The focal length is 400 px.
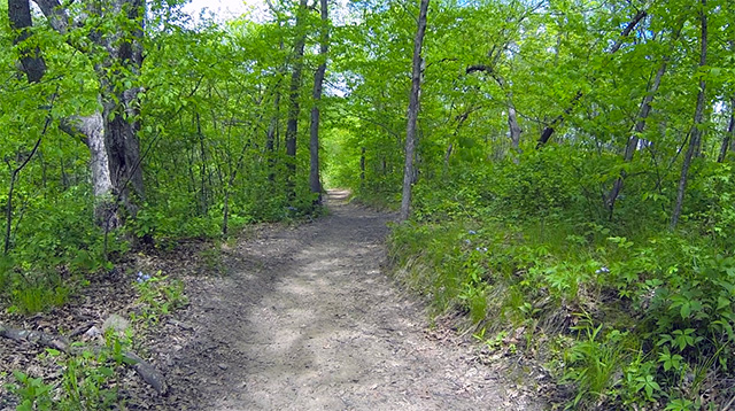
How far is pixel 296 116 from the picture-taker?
1404 centimetres

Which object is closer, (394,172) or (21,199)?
(21,199)

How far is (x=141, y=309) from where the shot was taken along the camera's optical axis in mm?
4633

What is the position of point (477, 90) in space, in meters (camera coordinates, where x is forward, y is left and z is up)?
(12.81, -3.50, 3.68)

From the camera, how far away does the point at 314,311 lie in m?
5.62

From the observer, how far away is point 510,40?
13633 mm

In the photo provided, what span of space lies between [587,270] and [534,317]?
0.73 metres

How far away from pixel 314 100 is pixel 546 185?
7881 millimetres

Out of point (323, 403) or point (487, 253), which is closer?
point (323, 403)

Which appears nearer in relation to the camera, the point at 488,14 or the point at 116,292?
the point at 116,292

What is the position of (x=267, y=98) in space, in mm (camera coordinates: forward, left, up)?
(9719, 2434, 2600)

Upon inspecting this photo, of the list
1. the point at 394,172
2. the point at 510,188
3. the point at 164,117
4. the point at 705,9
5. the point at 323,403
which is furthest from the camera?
the point at 394,172

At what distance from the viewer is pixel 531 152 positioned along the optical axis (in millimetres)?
6707

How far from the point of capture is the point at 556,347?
144 inches

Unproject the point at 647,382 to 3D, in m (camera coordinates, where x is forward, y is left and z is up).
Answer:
(2.84, -1.98, -1.26)

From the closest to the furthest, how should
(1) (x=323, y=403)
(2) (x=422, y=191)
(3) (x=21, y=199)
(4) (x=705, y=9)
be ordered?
(1) (x=323, y=403)
(4) (x=705, y=9)
(3) (x=21, y=199)
(2) (x=422, y=191)

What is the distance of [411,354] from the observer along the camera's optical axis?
14.5ft

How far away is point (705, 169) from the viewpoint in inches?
186

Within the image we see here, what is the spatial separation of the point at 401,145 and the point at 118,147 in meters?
9.67

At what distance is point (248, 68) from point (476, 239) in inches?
273

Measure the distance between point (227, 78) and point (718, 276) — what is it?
26.6 feet

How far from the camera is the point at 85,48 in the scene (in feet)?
15.5

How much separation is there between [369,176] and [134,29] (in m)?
16.6
